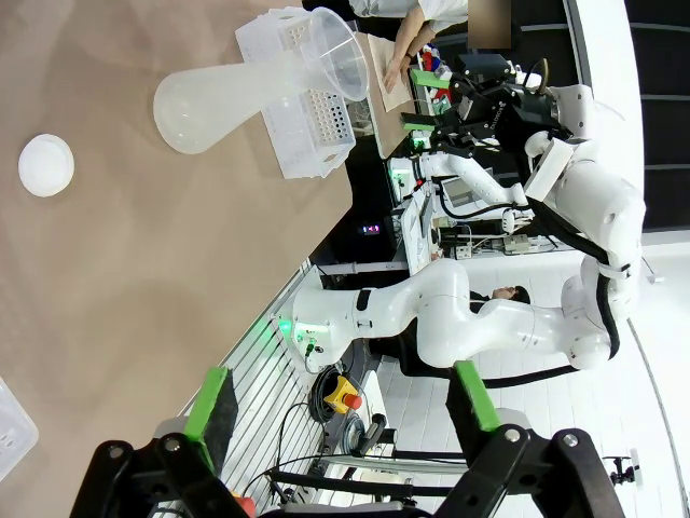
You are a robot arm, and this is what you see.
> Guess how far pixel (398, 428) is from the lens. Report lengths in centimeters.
274.6cm.
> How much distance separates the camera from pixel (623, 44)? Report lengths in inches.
120.8in.
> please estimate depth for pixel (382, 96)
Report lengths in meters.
1.796m.
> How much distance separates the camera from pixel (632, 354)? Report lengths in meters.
2.580m.
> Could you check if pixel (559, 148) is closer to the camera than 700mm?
Yes.
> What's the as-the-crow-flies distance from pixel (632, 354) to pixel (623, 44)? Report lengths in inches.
132.6in.
